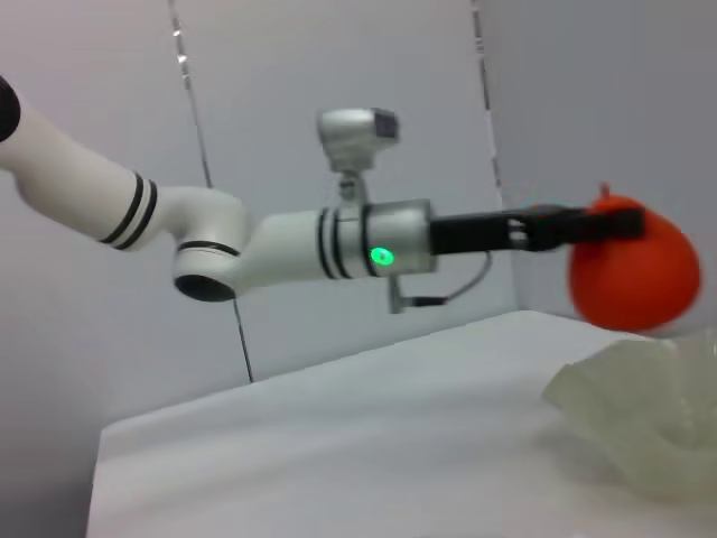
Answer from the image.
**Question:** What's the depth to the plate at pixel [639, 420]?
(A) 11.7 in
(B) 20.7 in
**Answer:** B

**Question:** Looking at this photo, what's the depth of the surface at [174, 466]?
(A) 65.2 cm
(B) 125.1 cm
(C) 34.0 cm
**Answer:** A

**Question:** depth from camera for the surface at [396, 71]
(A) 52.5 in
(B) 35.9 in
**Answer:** B

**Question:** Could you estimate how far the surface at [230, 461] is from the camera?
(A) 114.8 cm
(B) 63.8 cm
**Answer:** B

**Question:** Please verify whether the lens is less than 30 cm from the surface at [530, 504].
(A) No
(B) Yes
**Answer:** A

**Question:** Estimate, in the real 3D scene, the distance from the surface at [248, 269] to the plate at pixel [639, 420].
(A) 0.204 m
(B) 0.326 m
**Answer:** B

